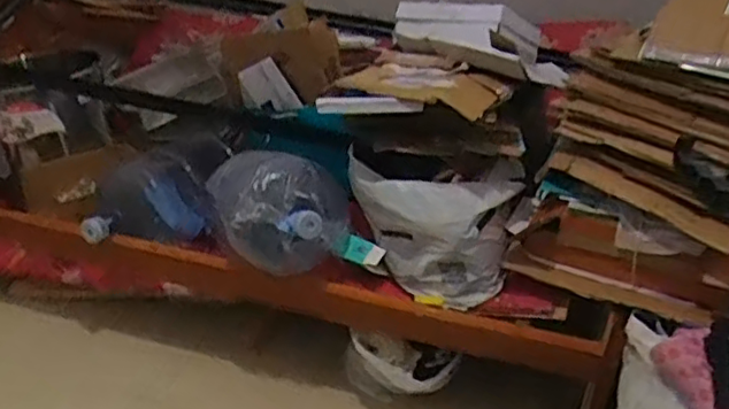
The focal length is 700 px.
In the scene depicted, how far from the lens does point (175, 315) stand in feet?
5.89

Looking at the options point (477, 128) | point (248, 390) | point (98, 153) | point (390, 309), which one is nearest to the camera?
point (477, 128)

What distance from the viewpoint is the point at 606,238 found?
4.345 ft

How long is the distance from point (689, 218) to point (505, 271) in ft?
1.15

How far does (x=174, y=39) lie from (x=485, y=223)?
1.62 m

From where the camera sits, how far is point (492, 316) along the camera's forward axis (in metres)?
1.40

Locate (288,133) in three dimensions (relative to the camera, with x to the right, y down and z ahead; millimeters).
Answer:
(-197, -182, 1812)

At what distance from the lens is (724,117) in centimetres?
120.3

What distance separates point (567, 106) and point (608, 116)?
87mm

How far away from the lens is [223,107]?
1.92m

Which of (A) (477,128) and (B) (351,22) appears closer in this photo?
(A) (477,128)

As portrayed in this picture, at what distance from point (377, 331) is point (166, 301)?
1.928 ft

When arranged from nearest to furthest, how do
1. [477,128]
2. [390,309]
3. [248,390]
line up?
[477,128], [390,309], [248,390]

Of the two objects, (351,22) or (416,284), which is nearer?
(416,284)

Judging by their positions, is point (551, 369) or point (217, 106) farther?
point (217, 106)

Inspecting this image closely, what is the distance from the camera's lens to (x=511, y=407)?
1530mm

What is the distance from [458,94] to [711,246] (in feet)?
1.69

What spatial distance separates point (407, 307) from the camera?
1442 millimetres

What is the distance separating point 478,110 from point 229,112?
83.6 cm

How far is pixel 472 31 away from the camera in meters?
1.82

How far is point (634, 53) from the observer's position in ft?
4.39

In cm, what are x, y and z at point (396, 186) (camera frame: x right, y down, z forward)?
(6.3, -3.6, 141.0)

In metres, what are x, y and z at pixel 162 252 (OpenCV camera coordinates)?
(-0.442, 0.105, 1.542)
